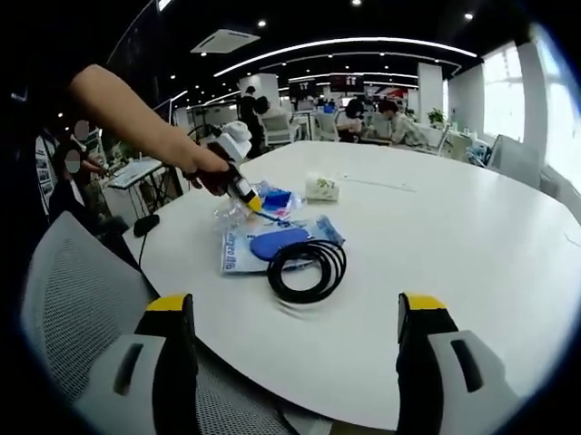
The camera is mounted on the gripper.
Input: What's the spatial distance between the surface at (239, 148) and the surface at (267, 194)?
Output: Around 15.7 cm, point to point.
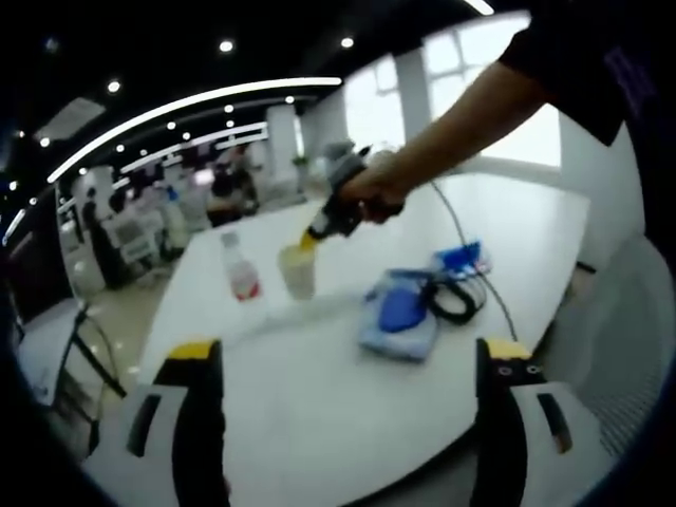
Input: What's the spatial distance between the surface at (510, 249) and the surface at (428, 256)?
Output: Around 24.7 cm, point to point.
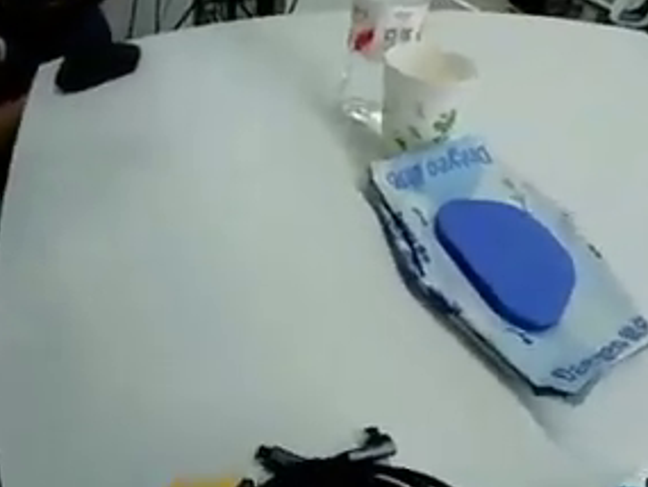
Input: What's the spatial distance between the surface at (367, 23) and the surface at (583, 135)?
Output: Around 26.4 cm, point to point.
